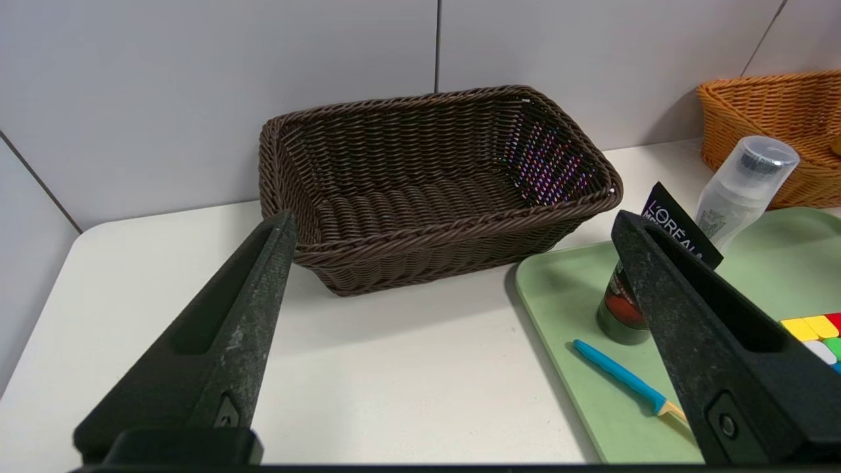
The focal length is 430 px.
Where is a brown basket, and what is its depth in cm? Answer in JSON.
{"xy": [436, 184], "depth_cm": 49.1}
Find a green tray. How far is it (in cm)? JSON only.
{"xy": [780, 267], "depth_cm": 41.5}
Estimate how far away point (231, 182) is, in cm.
46.7
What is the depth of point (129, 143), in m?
0.41
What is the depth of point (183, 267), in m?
0.42
